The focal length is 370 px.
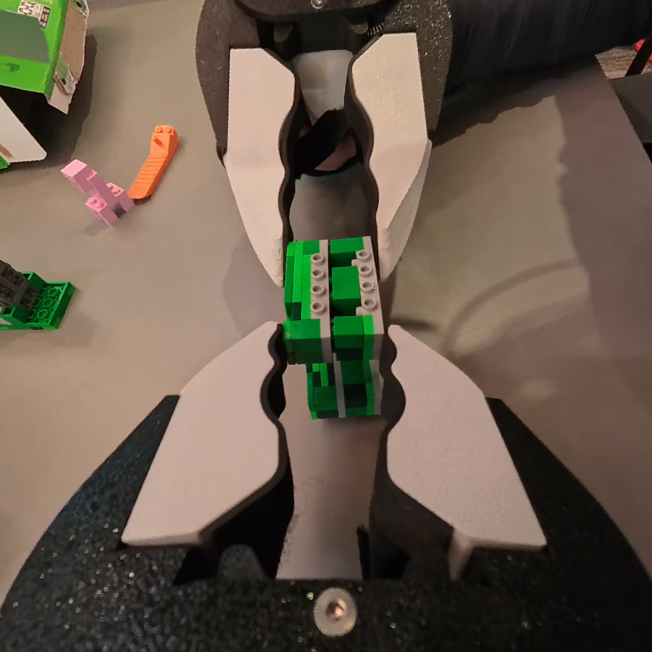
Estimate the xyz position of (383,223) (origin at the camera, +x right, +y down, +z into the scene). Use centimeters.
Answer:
(2.2, -3.8, 14.5)

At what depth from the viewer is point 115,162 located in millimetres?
310

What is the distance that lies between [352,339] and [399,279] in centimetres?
10.4

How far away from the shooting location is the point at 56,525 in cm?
6.2

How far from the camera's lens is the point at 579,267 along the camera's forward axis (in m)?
0.204

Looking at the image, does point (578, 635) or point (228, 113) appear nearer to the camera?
point (578, 635)

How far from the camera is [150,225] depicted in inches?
10.49

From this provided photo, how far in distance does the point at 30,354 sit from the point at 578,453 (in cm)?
29.6

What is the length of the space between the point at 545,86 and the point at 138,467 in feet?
1.179

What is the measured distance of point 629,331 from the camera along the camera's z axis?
18.1 cm

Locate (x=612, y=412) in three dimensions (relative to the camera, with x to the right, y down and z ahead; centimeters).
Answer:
(13.0, 4.0, 16.2)

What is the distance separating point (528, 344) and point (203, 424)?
16.6 centimetres

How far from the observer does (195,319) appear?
22.0 centimetres

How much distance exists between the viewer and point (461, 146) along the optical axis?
0.266 m

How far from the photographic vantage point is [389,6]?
153mm
